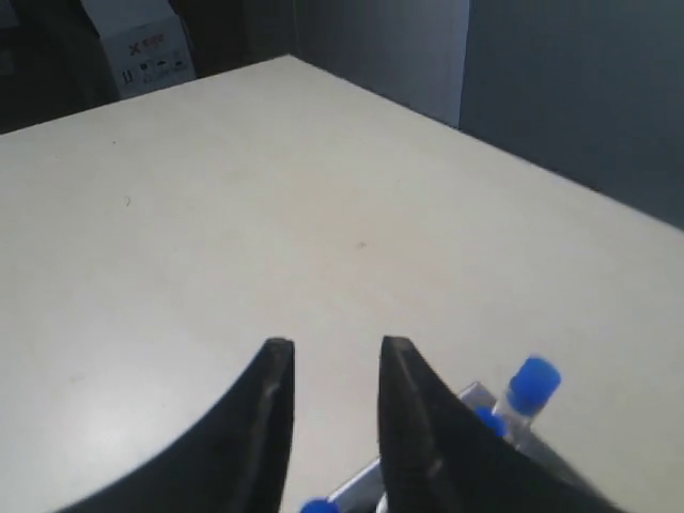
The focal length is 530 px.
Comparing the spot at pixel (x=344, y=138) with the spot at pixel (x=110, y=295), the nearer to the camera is the spot at pixel (x=110, y=295).
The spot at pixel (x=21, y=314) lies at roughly 0.36 metres from the camera.
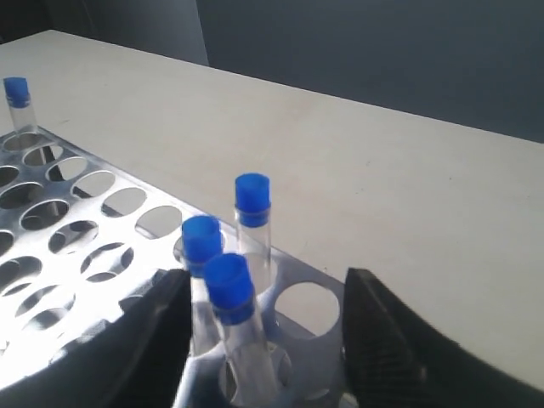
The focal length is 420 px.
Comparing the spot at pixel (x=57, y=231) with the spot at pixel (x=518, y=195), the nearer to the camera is the spot at pixel (x=57, y=231).
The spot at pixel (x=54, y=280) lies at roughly 0.16 metres from the camera.
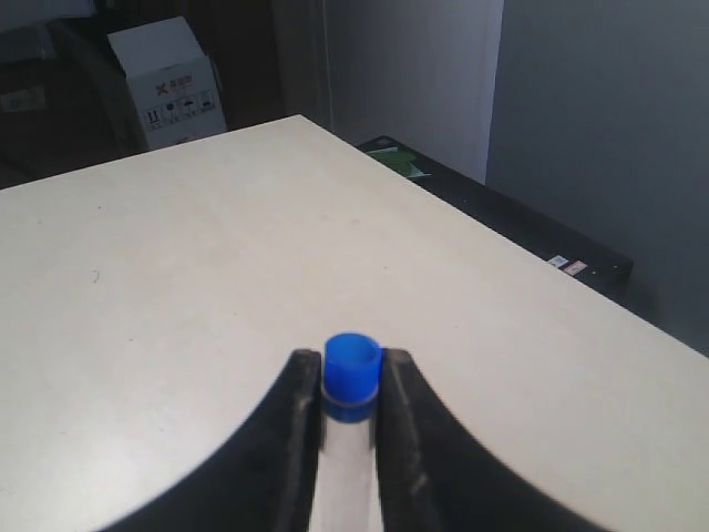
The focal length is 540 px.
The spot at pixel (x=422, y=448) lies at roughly 0.08 metres from the camera.
